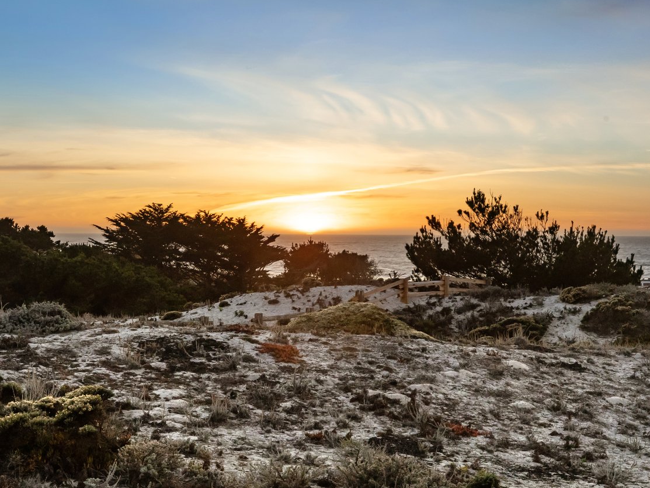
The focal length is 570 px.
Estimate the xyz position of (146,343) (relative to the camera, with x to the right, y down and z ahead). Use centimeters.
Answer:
(-290, 162, 925)

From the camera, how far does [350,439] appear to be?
621 cm

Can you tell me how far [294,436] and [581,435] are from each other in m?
3.83

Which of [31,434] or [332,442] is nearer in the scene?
[31,434]

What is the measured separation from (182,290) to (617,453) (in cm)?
3385

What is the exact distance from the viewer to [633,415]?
8.55 m

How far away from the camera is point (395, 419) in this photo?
7.37 metres

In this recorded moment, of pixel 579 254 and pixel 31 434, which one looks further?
pixel 579 254

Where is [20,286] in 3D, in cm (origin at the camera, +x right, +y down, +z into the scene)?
(-1503, 211, 2789)

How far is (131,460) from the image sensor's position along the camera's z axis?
200 inches

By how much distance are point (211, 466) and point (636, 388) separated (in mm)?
7653

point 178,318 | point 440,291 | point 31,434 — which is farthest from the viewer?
point 440,291

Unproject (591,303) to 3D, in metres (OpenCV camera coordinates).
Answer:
(10.09, 2.26, 22.04)

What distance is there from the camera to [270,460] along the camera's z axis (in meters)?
5.53

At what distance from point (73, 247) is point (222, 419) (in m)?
33.8

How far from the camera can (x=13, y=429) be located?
16.8 ft

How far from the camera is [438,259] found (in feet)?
103

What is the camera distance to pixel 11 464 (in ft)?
15.8

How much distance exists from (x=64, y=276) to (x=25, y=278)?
7.17 feet

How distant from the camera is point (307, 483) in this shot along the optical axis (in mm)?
5150

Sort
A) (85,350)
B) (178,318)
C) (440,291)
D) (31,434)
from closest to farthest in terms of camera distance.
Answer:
(31,434) < (85,350) < (178,318) < (440,291)

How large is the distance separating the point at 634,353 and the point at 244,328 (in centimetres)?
801
